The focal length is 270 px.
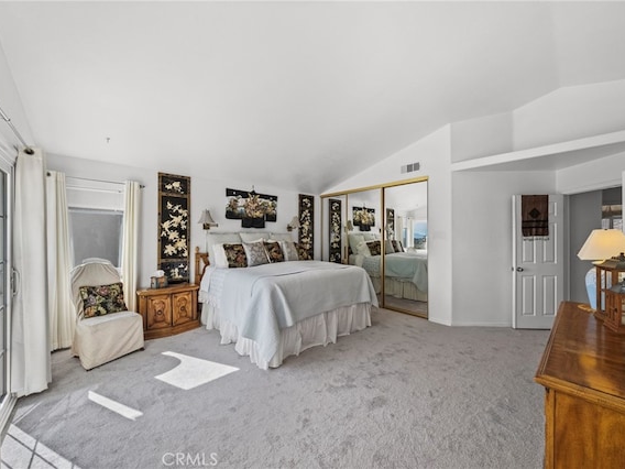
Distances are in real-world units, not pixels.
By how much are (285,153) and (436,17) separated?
2416 millimetres

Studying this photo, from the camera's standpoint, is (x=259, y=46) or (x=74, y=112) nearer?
(x=259, y=46)

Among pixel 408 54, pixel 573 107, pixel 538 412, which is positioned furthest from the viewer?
pixel 573 107

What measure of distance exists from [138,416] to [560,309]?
303cm

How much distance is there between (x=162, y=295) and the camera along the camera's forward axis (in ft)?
11.6

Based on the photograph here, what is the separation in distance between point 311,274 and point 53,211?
2854mm

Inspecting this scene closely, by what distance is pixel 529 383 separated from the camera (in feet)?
7.39

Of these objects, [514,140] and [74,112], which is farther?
[514,140]

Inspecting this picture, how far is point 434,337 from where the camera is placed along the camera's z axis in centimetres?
335

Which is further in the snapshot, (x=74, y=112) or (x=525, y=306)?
(x=525, y=306)

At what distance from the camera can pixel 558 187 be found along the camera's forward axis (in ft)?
12.1

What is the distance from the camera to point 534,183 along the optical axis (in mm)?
3718

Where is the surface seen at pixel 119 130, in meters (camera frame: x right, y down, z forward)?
(-2.02, -1.09, 2.94)

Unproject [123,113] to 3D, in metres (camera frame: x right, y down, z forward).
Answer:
(-1.82, -1.17, 2.71)

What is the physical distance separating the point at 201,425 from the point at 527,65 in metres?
4.23

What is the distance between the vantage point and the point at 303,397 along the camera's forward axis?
215 cm

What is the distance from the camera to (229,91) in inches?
105

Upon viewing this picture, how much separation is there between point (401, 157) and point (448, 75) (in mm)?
1780

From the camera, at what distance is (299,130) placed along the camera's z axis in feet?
11.5

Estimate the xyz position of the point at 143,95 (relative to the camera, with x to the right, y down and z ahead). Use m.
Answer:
(-1.51, -1.25, 2.51)

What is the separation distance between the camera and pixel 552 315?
3.57m

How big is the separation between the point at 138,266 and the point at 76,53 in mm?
2441

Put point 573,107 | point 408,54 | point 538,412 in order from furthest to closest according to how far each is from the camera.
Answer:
point 573,107 → point 408,54 → point 538,412
